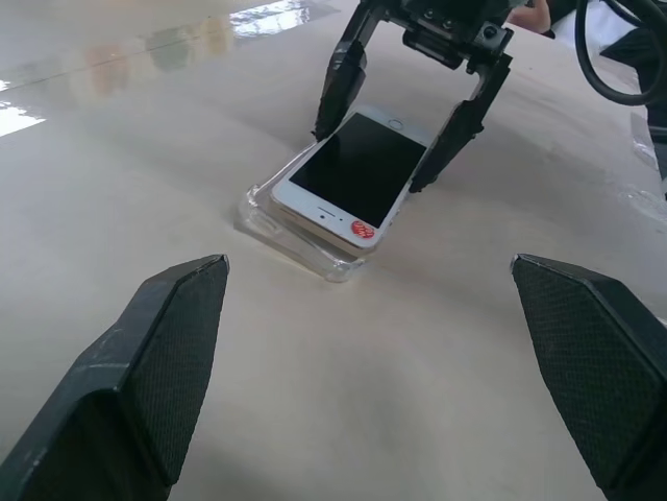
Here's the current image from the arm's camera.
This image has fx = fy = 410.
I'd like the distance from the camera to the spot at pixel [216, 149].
0.20 m

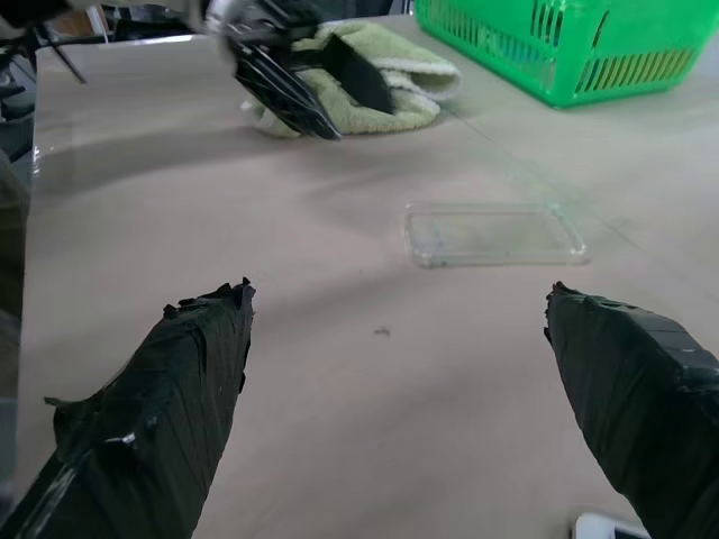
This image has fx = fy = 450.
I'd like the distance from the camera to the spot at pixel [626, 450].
0.07 m

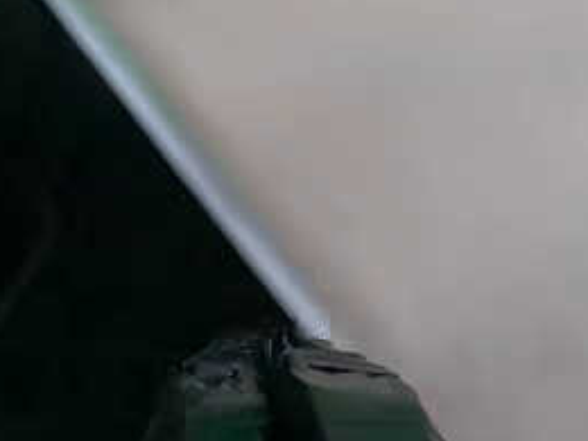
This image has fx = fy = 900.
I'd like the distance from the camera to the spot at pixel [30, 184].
0.14 m

